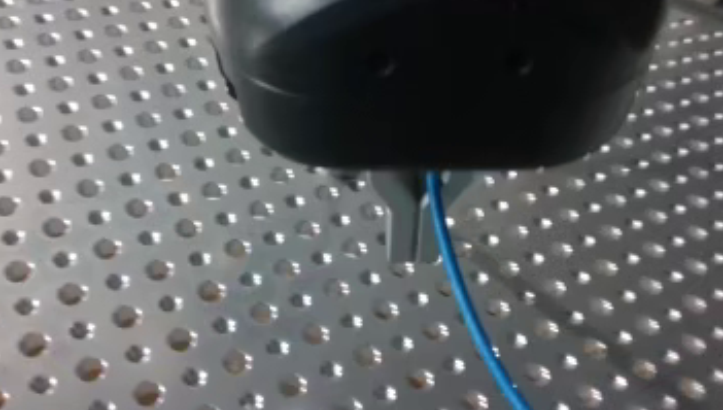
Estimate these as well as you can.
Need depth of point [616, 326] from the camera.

Its depth is about 24.7 cm.

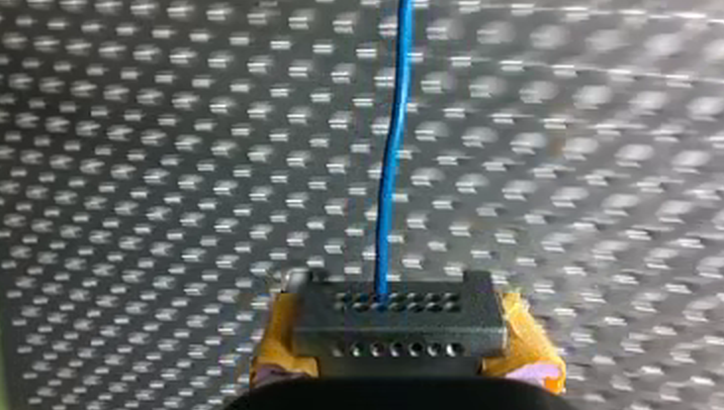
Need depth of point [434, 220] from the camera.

Its depth is about 26.3 cm.

